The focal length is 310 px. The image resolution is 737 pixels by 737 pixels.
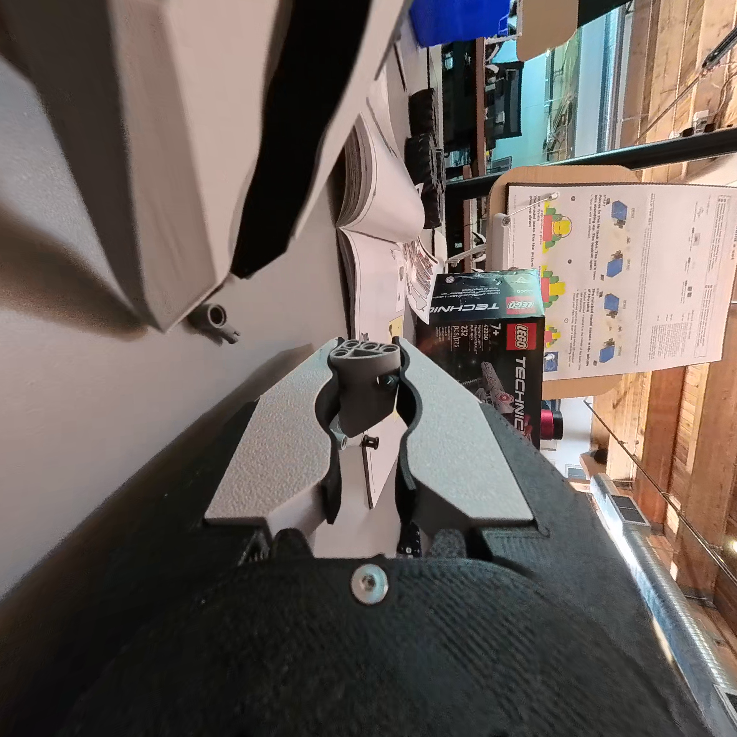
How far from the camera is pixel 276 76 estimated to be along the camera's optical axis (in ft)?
0.223

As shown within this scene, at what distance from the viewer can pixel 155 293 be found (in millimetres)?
61

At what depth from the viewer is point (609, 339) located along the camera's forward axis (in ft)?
1.614

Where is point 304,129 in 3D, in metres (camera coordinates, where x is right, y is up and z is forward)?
(-0.015, 0.055, 0.072)

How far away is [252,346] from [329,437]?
5.5 centimetres

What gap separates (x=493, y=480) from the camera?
71 mm

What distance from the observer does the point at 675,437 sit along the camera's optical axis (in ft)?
15.473

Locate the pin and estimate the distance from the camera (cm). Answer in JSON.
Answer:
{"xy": [213, 317], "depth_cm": 9.7}

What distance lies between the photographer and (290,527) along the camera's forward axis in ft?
0.218

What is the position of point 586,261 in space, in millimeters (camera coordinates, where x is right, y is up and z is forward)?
(328, 160, 464)

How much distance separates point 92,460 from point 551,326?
1.768ft

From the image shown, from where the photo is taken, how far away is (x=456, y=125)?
5.117ft

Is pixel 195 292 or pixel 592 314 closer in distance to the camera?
pixel 195 292

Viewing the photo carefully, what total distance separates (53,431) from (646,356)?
26.97 inches

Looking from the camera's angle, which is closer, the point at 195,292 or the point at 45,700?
the point at 45,700

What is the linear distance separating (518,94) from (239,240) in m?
2.822

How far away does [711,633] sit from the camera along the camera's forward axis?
11.856 ft

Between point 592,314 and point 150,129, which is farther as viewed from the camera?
point 592,314
